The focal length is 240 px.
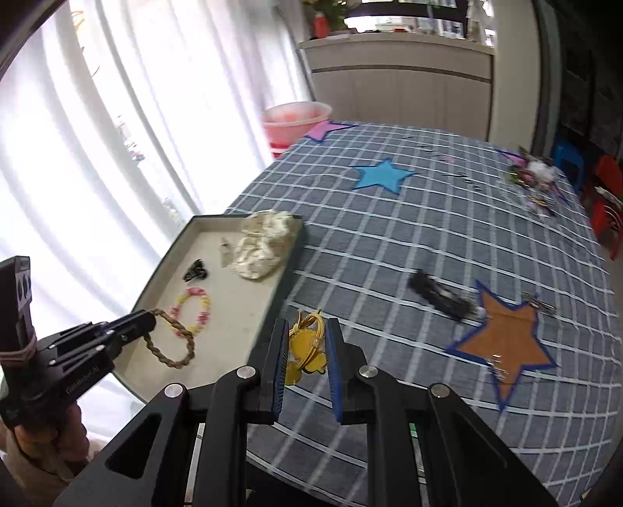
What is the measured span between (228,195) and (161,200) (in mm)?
391

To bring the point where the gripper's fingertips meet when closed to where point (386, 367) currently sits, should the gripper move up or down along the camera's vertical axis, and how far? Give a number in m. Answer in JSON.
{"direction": "down", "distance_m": 0.062}

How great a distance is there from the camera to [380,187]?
0.381 meters

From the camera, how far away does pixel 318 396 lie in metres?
0.207

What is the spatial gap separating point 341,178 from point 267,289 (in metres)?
0.253

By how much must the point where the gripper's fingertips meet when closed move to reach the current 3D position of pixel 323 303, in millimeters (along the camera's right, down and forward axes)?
(20, 5, 142)

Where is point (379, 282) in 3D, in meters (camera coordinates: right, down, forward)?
(0.087, 0.019, 0.270)

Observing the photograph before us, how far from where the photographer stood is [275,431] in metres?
0.191

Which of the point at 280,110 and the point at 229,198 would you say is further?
the point at 280,110

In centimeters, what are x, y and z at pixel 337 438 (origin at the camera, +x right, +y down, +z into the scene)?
(3.0, 15.8, 17.7)

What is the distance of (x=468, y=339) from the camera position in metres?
0.201

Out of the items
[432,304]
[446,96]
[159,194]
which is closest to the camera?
[432,304]

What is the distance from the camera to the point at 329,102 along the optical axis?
133.2 cm

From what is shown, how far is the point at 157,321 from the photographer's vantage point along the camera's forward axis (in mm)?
298

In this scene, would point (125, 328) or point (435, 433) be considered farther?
point (125, 328)

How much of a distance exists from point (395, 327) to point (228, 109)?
0.978 meters

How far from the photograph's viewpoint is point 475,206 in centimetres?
30.9

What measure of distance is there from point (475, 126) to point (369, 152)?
47.78 inches

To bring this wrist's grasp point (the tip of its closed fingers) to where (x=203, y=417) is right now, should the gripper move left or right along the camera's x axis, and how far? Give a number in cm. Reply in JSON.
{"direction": "left", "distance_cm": 3.5}

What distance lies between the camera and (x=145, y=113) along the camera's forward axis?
486 millimetres

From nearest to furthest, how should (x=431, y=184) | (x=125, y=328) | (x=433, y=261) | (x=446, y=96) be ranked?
(x=125, y=328), (x=433, y=261), (x=431, y=184), (x=446, y=96)

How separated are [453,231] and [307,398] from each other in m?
0.286

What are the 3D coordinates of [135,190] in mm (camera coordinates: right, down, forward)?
(-488, -218, 537)

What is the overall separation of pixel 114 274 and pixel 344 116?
5.197 ft

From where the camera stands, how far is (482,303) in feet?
0.719

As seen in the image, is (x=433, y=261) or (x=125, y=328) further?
(x=433, y=261)

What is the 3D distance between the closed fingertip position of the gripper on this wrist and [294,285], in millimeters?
167
